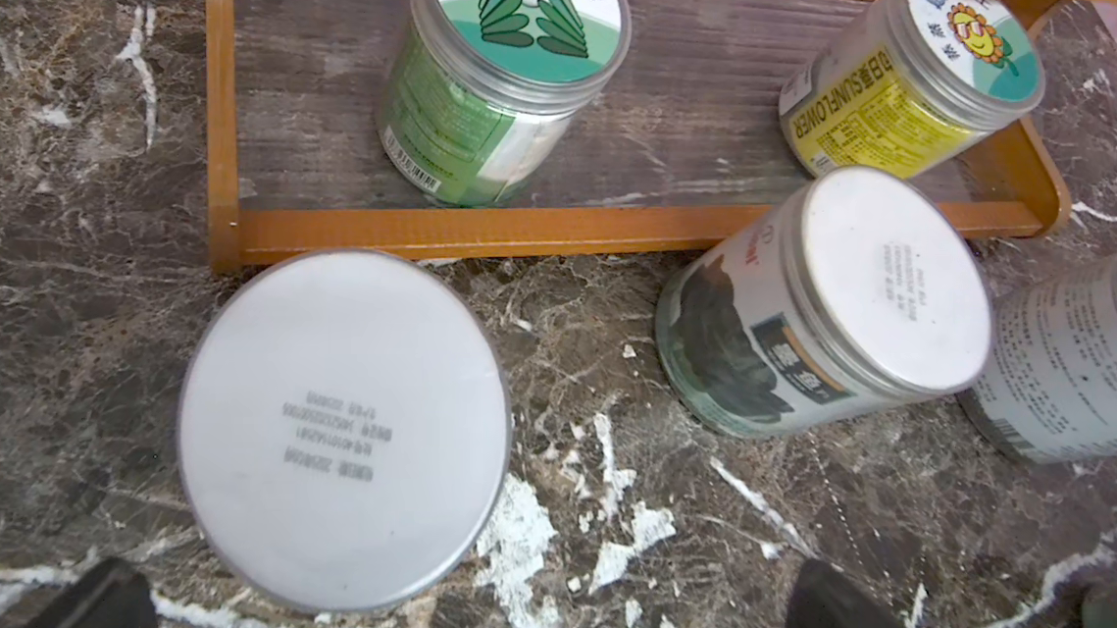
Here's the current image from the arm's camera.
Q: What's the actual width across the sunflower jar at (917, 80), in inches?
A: Approximately 3.1 inches
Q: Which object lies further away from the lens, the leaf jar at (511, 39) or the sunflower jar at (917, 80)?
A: The sunflower jar
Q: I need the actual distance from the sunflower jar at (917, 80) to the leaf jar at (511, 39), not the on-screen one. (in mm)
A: Approximately 212 millimeters
